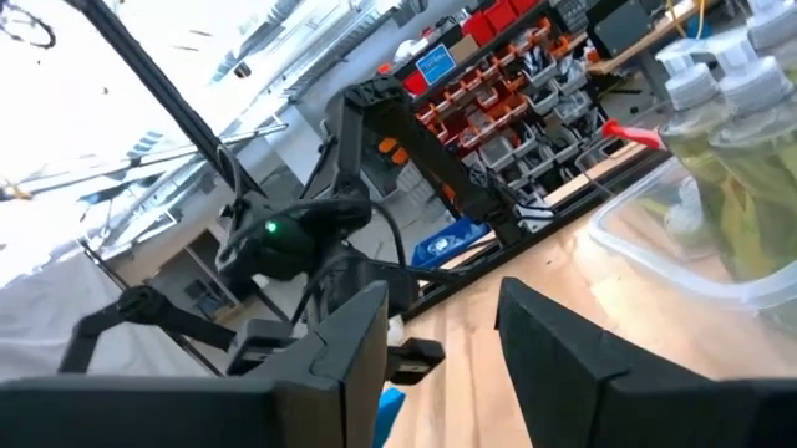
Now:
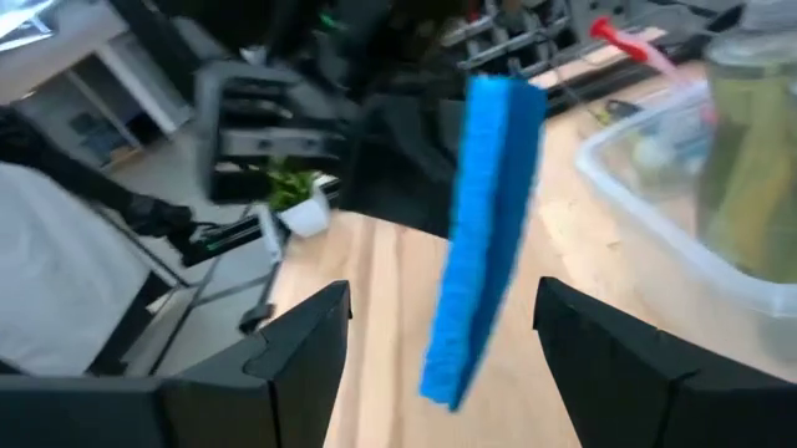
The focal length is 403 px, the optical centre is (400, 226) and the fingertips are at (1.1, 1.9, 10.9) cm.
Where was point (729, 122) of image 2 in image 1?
[699, 177]
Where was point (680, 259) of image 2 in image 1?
[680, 288]
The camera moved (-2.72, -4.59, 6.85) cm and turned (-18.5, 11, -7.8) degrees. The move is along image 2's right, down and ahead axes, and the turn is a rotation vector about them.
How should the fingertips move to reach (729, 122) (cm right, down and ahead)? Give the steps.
Same point in image 1: (699, 177)
Lens distortion: small
Without the rotation = (699, 177) rotated by (18.5, -11, 7.8) degrees = (621, 85)
Disparity in x = 621 − 729 = -108 px
Pixels from centre = 621 − 400 = 221 px
Depth = (focal length × move right − pixels from centre × move ahead) ÷ disparity = (403 × (-2.72) − 221 × 6.85) ÷ (-108) = (-1096.16 − 1513.85) ÷ (-108) = -2610.01 ÷ (-108) = 24.2 cm
Right of the camera ≈ 20.1 cm
Down from the camera ≈ -6.3 cm
Offset = (right, down, depth) − fingertips = (20.1, -6.3, 24.2) − (1.1, 1.9, 10.9) = (19.0, -8.2, 13.3) cm
Between the fingers? no
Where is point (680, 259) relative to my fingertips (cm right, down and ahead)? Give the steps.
Same point in image 1: (680, 288)
Lens distortion: small
Without the rotation = (680, 288) rotated by (18.5, -11, 7.8) degrees = (574, 186)
Disparity in x = 574 − 680 = -106 px
Pixels from centre = 574 − 400 = 174 px
Depth = (focal length × move right − pixels from centre × move ahead) ÷ disparity = (403 × (-2.72) − 174 × 6.85) ÷ (-106) = (-1096.16 − 1191.9) ÷ (-106) = -2288.06 ÷ (-106) = 21.6 cm
Right of the camera ≈ 15.3 cm
Down from the camera ≈ 1.8 cm
Offset = (right, down, depth) − fingertips = (15.3, 1.8, 21.6) − (1.1, 1.9, 10.9) = (14.2, -0.1, 10.7) cm
Between the fingers? no
